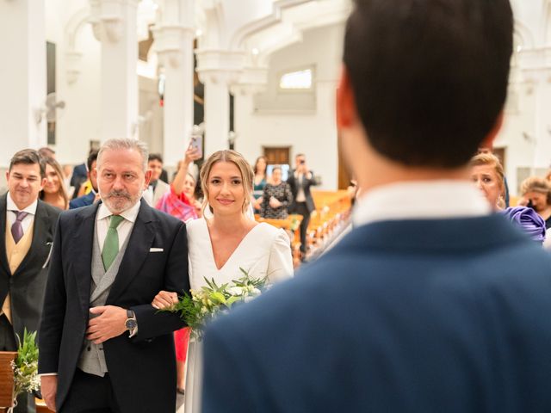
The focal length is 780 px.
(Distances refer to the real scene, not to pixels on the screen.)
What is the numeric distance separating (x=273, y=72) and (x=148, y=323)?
99.5 ft

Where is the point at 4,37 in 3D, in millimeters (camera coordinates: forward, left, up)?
(9438, 3257, 2035)

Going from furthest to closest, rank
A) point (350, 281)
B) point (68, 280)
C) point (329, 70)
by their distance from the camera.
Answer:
point (329, 70)
point (68, 280)
point (350, 281)

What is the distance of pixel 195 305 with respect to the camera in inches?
128

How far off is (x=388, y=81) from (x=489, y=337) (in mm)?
304

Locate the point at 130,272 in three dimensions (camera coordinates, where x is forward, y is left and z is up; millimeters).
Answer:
(3328, 615, -279)

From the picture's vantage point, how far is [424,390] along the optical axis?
85 cm

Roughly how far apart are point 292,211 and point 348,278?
1354 cm

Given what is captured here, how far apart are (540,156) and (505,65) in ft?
86.7

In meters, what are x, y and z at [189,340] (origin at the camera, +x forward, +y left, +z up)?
(3.70, 0.40, -0.63)

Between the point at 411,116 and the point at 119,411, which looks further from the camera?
the point at 119,411

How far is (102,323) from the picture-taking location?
10.5 feet

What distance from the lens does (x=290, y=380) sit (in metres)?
0.83

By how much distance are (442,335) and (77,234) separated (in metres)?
2.70

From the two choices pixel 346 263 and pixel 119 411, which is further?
pixel 119 411

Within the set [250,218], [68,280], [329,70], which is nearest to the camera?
[68,280]

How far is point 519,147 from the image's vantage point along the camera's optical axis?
31.7m

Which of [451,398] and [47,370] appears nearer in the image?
[451,398]

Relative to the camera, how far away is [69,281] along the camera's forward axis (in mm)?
3285

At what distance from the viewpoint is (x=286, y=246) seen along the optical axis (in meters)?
3.85

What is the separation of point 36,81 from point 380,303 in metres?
9.45

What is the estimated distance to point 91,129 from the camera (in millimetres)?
21422

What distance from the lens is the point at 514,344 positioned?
88 cm
